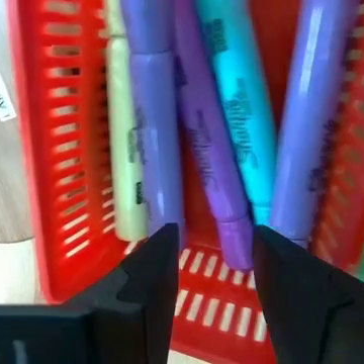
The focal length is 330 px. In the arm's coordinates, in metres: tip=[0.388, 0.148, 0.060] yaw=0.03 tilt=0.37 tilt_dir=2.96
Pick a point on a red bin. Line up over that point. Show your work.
Red bin: pixel (59, 152)
Going straight down, the gripper lands at: (243, 209)
Gap right in the picture ~ -0.067 m
Gap up in the picture ~ 0.026 m
Picture right, in the arm's axes = (cos(yaw), sin(yaw)) = (cos(0.03), sin(0.03)) = (1.000, 0.030)
Picture up, in the arm's axes = (-sin(yaw), cos(yaw)) = (-0.030, 1.000)
Move = gap right * picture right + gap up * picture up = -0.067 * (1.000, 0.030) + 0.026 * (-0.030, 1.000) = (-0.068, 0.024) m
New position = tip + move = (0.388, 0.148) + (-0.068, 0.024) = (0.320, 0.172) m
Length of the move = sqrt((-0.068)**2 + 0.024**2) = 0.072 m
Lined up before moving (within 0.02 m)? 0.072 >= 0.02, so no
